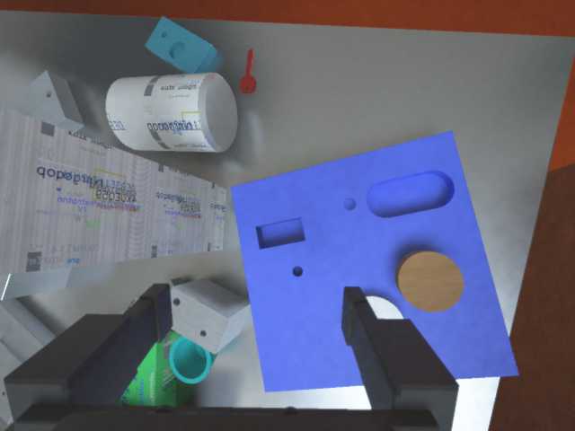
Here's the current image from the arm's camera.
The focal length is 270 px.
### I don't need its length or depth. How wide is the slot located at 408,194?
32mm

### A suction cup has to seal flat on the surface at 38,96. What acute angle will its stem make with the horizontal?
90 deg

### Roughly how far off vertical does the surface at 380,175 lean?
89 deg

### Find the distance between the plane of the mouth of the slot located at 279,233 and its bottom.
17mm

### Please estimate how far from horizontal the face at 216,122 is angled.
90 deg

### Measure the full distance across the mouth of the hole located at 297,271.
10mm

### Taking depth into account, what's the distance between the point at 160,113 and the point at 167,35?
146mm

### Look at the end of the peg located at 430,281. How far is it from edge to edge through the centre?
45mm

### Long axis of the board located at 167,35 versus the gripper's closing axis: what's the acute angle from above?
35 deg

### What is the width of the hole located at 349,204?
11mm

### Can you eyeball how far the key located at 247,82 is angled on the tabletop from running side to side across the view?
84 deg

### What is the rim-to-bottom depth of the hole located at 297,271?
11mm

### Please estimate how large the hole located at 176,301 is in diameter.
7mm

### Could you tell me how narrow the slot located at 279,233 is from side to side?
22mm

